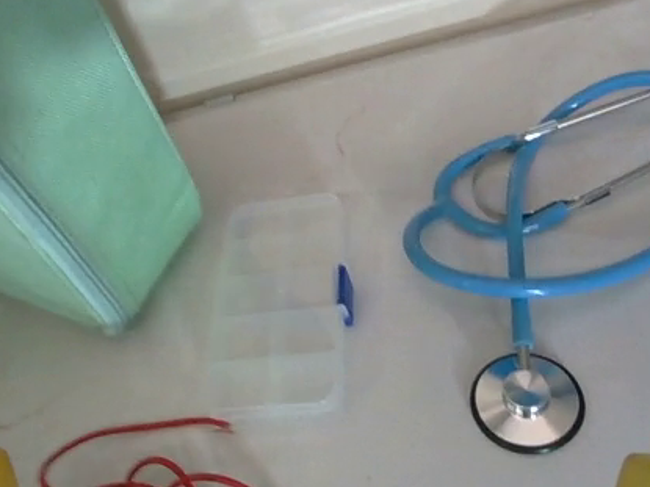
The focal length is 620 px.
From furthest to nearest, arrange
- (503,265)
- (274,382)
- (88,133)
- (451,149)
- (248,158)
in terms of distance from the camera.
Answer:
(248,158) > (451,149) > (503,265) > (274,382) > (88,133)

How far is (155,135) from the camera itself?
29.9 centimetres

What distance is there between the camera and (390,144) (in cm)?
38.9

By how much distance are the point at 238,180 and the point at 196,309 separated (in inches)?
3.98

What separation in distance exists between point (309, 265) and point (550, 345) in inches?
4.80

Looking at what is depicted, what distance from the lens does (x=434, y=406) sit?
0.888 ft

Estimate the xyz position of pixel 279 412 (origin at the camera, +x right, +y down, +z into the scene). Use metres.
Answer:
(-0.020, 0.076, 0.273)

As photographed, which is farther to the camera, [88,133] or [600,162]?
[600,162]

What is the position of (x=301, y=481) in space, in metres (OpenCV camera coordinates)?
(-0.010, 0.103, 0.262)

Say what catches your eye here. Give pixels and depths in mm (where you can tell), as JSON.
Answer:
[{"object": "light-blue stethoscope", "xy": [577, 198], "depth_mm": 326}, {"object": "small clear plastic compartment box", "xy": [276, 303]}]

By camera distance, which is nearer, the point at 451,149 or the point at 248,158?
the point at 451,149

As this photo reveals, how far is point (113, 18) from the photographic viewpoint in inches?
17.40

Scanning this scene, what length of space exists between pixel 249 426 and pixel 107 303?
93 mm

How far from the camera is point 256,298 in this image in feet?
1.038

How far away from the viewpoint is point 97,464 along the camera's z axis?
0.947 feet

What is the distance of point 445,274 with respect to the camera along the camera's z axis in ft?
0.938

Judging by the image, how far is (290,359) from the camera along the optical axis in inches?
11.38

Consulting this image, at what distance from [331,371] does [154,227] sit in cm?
11.8
